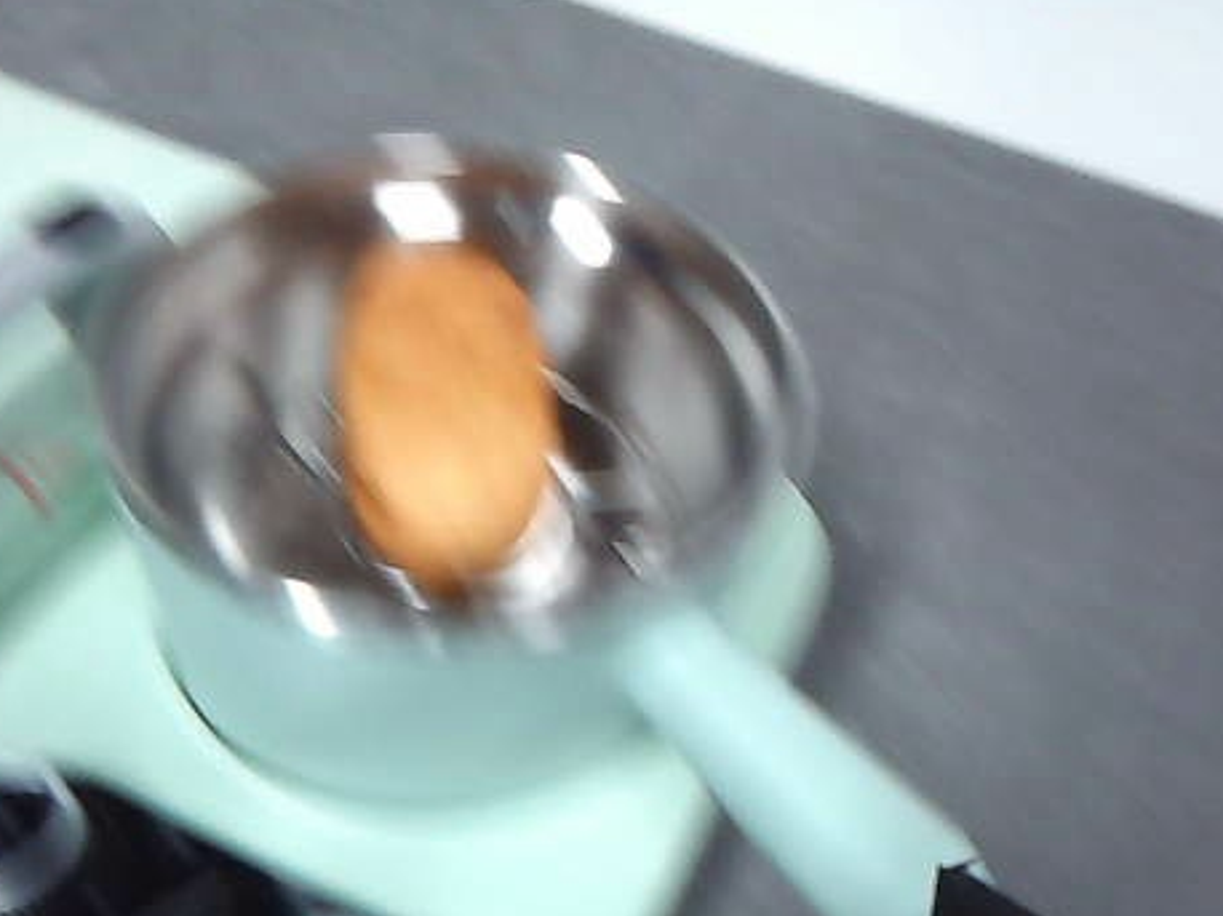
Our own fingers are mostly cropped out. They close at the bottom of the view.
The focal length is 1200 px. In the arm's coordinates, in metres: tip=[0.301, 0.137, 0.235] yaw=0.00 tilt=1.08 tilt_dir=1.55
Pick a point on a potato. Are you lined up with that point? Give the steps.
Potato: at (449, 415)
Going straight down, the gripper lands: below the image
Offset right in the image ≈ -0.028 m
Offset up in the image ≈ 0.149 m
Image right, in the arm's axes = (cos(yaw), sin(yaw)) = (cos(0.00), sin(0.00)) = (1.000, 0.000)
Image up, in the arm's axes = (-sin(yaw), cos(yaw)) = (0.000, 1.000)
Move = offset right × image right + offset up × image up = -0.028 × (1.000, 0.000) + 0.149 × (0.000, 1.000) = (-0.028, 0.149) m
New position = tip + move = (0.301, 0.137) + (-0.028, 0.149) = (0.273, 0.286) m
Length of the move = √((-0.028)² + 0.149²) = 0.152 m
Lined up (within 0.02 m)? 0.152 ≥ 0.02, so no
